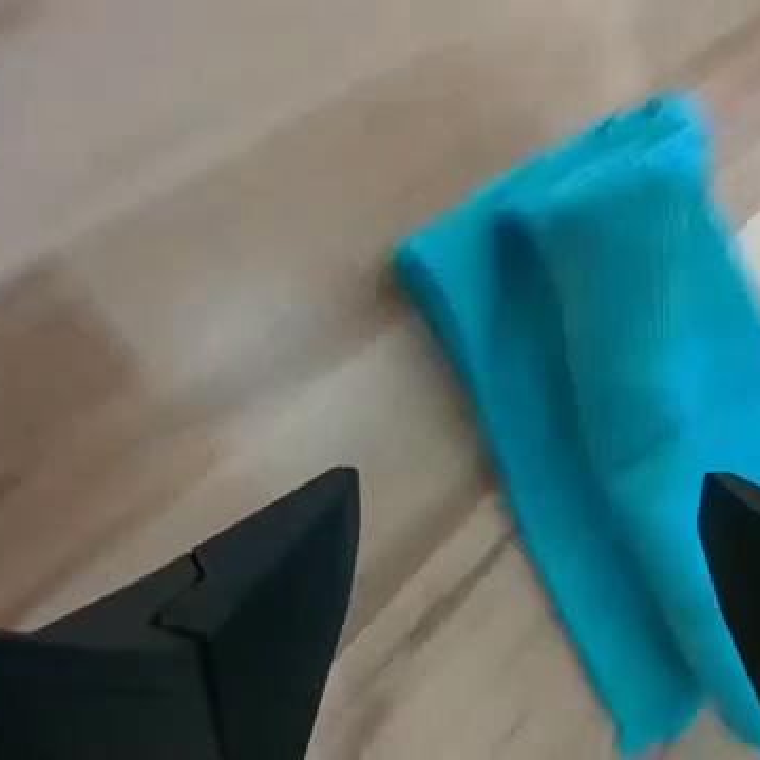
Tool tip moves 0.1 m along its heading. Still short of the teal microfiber towel seen at [573, 277] afterwards? Write 1 for yes and 0 for no.
0

The gripper must shift which way to line up with the teal microfiber towel seen at [573, 277], left or right?
right

up/down in my cam frame to face the teal microfiber towel seen at [573, 277]
up

